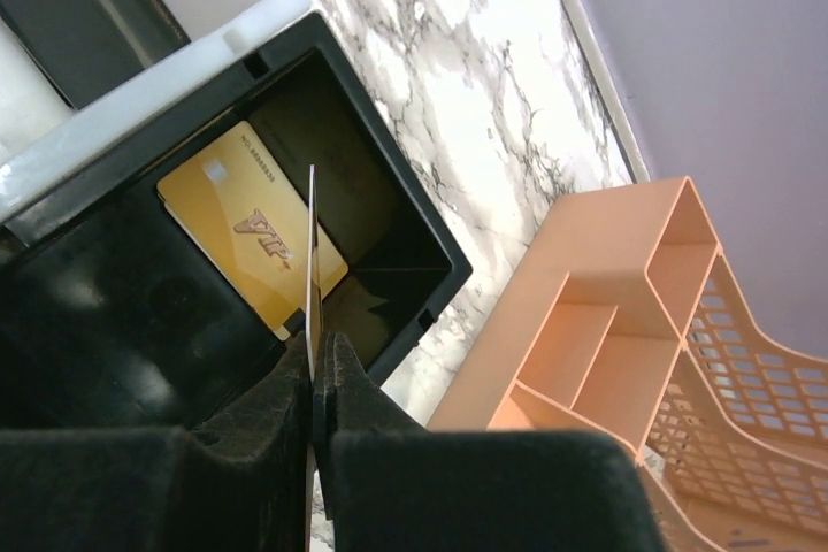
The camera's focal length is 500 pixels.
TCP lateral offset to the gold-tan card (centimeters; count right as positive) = -4.2
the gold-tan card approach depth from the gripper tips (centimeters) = 9.1
